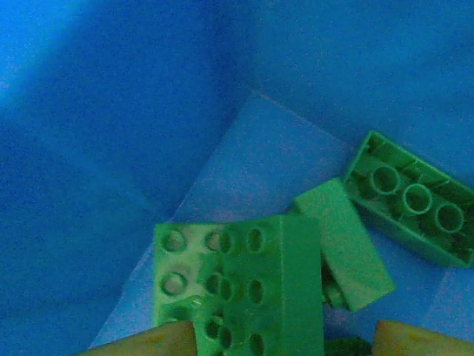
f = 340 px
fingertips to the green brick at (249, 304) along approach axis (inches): 0.4
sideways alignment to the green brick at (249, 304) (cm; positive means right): -1.0
